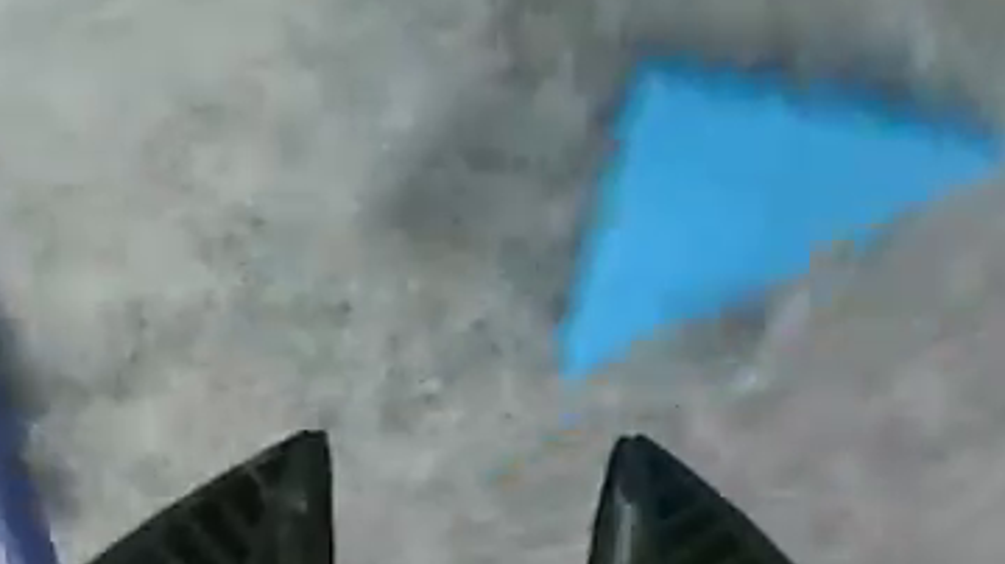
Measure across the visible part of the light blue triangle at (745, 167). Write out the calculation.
Real span ≈ 2.3 cm
Edge pixels: (697, 59), (794, 275)
Span in pixels = √((794 − 697)² + (275 − 59)²) = 237 px
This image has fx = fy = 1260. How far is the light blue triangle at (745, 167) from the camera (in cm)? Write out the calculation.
Depth = focal length × real span ÷ span in pixels = 1260 × 2.3 ÷ 237 = 12.2 cm
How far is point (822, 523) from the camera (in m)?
0.15
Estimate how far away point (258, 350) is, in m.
0.14
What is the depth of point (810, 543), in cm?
15.0
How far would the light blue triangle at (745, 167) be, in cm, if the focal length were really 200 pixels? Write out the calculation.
Depth = focal length × real span ÷ span in pixels = 200 × 2.3 ÷ 237 = 1.9 cm
